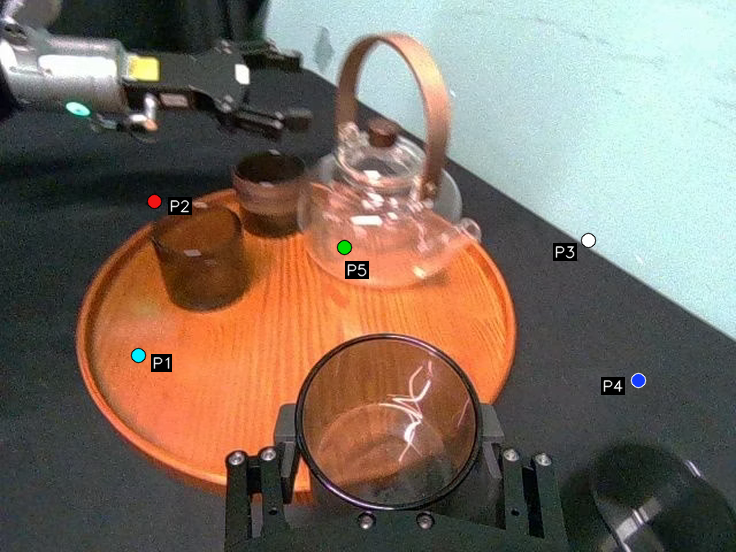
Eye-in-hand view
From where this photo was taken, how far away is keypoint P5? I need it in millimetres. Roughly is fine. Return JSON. {"value_mm": 365}
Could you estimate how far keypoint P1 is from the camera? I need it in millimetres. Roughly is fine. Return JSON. {"value_mm": 319}
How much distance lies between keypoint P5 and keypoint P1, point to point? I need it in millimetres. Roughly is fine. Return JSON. {"value_mm": 170}
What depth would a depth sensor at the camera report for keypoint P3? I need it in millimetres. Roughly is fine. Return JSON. {"value_mm": 472}
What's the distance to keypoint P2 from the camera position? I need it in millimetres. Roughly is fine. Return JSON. {"value_mm": 480}
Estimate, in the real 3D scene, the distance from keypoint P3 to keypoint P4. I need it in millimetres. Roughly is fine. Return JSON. {"value_mm": 183}
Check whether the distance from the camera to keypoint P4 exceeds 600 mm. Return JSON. {"value": false}
